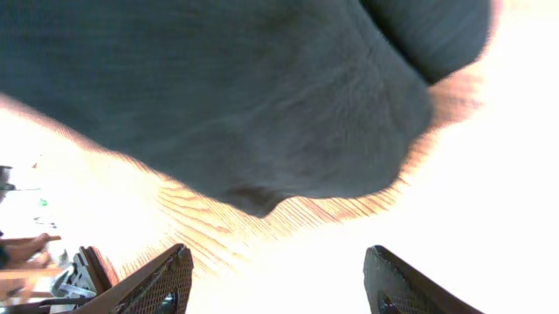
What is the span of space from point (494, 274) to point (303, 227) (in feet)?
0.544

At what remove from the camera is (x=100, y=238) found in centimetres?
49.5

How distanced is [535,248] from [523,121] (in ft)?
0.328

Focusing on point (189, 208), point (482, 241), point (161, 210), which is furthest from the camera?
point (161, 210)

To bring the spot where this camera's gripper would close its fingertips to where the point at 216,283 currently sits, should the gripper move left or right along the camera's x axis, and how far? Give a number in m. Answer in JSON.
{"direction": "left", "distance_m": 0.074}

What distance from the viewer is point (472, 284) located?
0.219m

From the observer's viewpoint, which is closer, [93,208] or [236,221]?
[236,221]

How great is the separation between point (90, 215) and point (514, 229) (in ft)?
2.054

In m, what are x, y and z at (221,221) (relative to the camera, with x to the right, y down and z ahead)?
(-0.072, 0.086, 0.366)

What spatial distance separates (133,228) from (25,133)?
50.3 centimetres

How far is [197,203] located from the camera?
396mm

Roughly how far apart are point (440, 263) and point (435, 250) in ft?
0.035

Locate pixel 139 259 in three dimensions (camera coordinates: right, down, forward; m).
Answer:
(-0.209, 0.158, 0.427)

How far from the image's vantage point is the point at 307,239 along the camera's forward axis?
0.300 meters

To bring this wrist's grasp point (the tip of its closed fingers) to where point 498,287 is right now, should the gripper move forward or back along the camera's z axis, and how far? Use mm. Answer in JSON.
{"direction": "forward", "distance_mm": 117}

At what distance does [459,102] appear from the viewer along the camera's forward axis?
0.852ft

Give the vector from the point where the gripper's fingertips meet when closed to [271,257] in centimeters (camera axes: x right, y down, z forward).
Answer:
(-0.6, 7.9, 22.1)

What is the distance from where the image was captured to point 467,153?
24.5 cm

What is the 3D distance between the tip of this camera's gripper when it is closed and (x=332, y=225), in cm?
20.7

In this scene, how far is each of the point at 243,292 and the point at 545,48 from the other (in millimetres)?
372

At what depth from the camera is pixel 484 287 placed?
0.707ft

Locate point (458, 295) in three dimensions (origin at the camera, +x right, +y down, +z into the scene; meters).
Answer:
(0.144, 0.111, 0.222)

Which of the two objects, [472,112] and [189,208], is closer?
[472,112]

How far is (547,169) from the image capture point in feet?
0.706

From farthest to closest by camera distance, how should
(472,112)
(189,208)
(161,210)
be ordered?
(161,210) > (189,208) > (472,112)

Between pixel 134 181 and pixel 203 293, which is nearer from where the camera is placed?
pixel 203 293

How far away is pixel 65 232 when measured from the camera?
565mm
